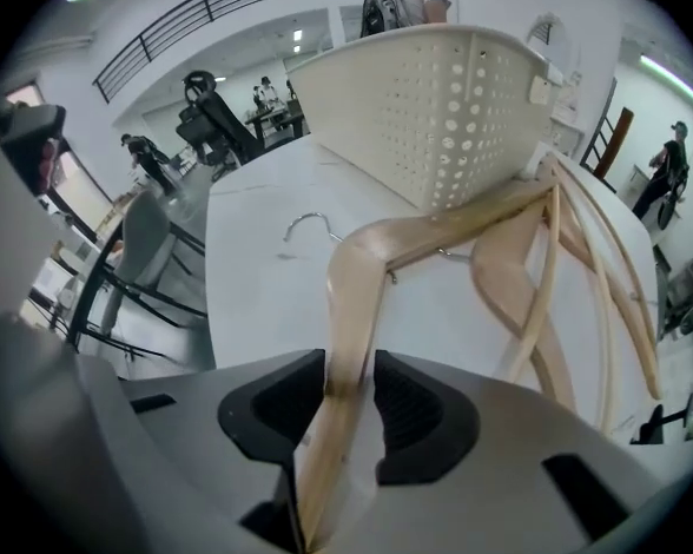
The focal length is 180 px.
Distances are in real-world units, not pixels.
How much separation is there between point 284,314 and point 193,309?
1.223 metres

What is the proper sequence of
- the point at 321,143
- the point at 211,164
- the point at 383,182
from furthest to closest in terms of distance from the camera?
the point at 211,164, the point at 321,143, the point at 383,182

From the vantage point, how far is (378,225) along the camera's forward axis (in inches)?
6.03

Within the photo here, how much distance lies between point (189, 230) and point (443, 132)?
250.7cm

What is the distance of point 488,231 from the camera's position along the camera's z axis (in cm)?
12.5

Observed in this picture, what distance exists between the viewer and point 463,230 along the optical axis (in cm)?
13.2

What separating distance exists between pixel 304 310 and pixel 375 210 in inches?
4.74

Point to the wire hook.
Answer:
(316, 215)

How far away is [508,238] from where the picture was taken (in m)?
0.114

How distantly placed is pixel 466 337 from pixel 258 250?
20.2cm

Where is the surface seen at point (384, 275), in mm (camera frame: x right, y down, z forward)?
(30, -1, 137)

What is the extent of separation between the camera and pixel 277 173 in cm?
26.3

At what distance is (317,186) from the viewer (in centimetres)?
21.7

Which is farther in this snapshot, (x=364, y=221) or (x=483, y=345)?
(x=364, y=221)

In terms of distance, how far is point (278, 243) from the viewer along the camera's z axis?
17.7cm

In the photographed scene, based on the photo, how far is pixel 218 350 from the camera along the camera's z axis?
0.130 meters

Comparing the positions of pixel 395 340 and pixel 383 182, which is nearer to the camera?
pixel 395 340

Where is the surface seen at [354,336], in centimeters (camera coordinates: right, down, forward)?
(0.5, 4.3, 12.4)
